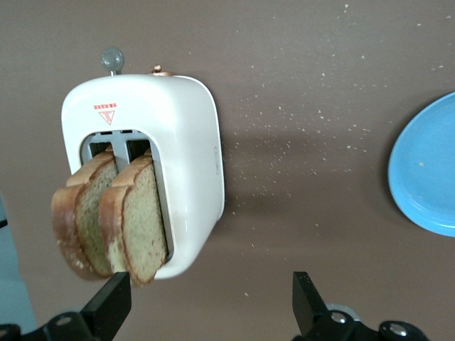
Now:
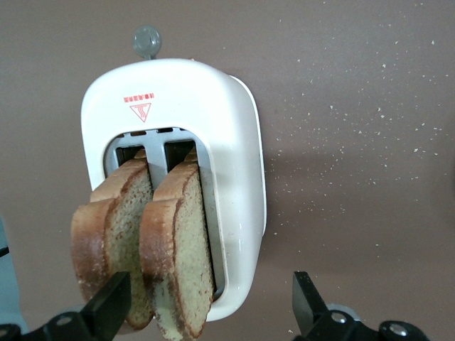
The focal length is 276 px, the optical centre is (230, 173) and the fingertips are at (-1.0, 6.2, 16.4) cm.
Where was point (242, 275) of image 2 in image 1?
[187, 243]
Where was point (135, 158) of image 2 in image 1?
[106, 150]
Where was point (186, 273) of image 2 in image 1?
[136, 238]
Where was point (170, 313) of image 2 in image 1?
[121, 264]
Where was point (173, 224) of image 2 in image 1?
[122, 204]
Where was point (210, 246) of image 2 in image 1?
[163, 221]
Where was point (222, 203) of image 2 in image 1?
[169, 188]
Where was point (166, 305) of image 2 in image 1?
[117, 258]
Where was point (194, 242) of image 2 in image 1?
[146, 217]
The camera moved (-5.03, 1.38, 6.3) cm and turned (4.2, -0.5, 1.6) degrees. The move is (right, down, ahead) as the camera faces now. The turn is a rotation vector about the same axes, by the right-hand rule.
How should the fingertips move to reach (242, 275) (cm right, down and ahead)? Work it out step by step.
Match in image 1: (187, 243)
Lens distortion: small
With the camera's turn undone = (187, 243) rotated by (-4.2, 0.5, -1.6) degrees = (191, 266)
Shift in x = 191 - 242 = -51 px
Pixels from centre = 191 - 230 = -39 px
Depth = (focal length * move right - pixels from centre * move ahead) / shift = (276 * (-5.03) - (-39) * 6.3) / (-51) = (-1388.28 - (-245.7)) / (-51) = -1142.58 / (-51) = 22.4 cm
Right of the camera = (x - centre x) * depth / focal length = (242 - 230) * 22.4 / 276 = 1.0 cm
Down from the camera = (y - centre y) * depth / focal length = (275 - 173) * 22.4 / 276 = 8.3 cm
From the fingertips = (right, down, depth) - fingertips = (1.0, 8.3, 22.4) - (-1.0, 6.2, 16.4) = (2.0, 2.1, 6.0) cm
Between the fingers? no
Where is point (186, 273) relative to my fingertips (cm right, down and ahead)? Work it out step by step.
Match in image 1: (136, 238)
Lens distortion: small
With the camera's turn undone = (136, 238) rotated by (-4.2, 0.5, -1.6) degrees = (139, 262)
Shift in x = 139 - 186 = -47 px
Pixels from centre = 139 - 230 = -91 px
Depth = (focal length * move right - pixels from centre * move ahead) / shift = (276 * (-5.03) - (-91) * 6.3) / (-47) = (-1388.28 - (-573.3)) / (-47) = -814.98 / (-47) = 17.3 cm
Right of the camera = (x - centre x) * depth / focal length = (186 - 230) * 17.3 / 276 = -2.8 cm
Down from the camera = (y - centre y) * depth / focal length = (273 - 173) * 17.3 / 276 = 6.3 cm
From the fingertips = (right, down, depth) - fingertips = (-2.8, 6.3, 17.3) - (-1.0, 6.2, 16.4) = (-1.8, 0.1, 0.9) cm
Between the fingers? maybe
